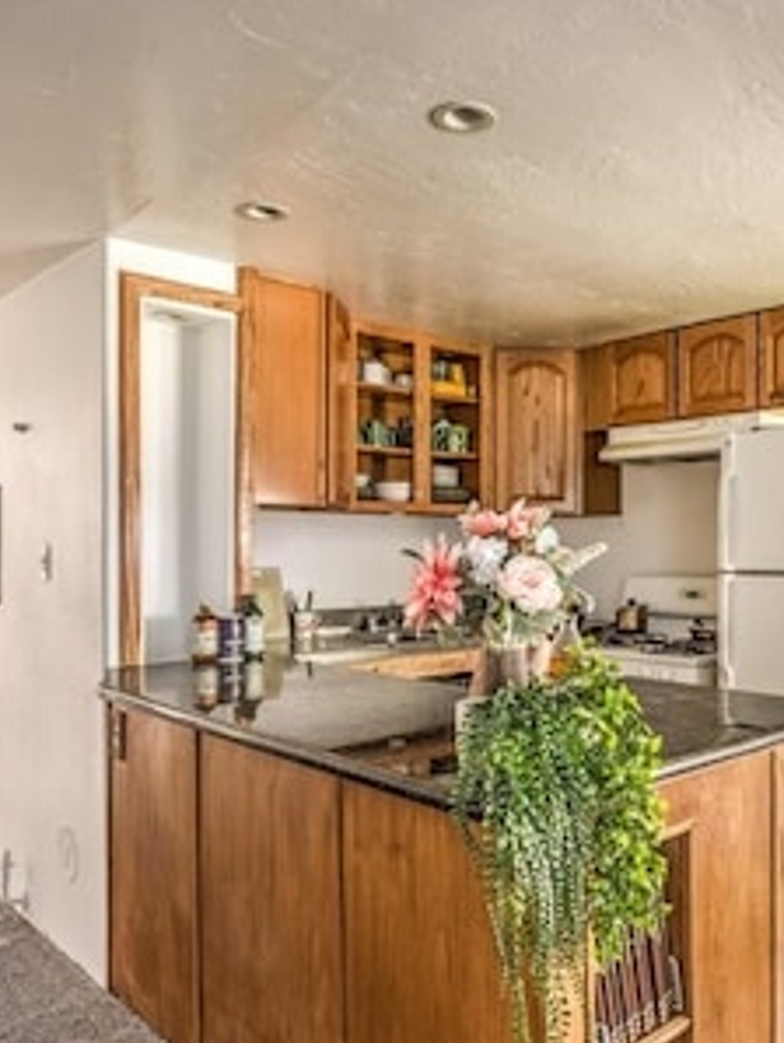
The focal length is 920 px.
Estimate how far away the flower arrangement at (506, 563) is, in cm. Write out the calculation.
Endpoints: (404, 551), (607, 551)
Physical size ≈ 36.3 cm
Size in pixels = 607 - 404 = 203 px
Depth = focal length × physical size / size in pixels = 920 × 36.3 / 203 = 164.5 cm
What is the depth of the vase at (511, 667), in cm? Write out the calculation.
Endpoints: (472, 670), (551, 665)
Physical size ≈ 14.3 cm
Size in pixels = √((551 - 472)² + (670 - 665)²) = 79 px
Depth = focal length × physical size / size in pixels = 920 × 14.3 / 79 = 166.5 cm
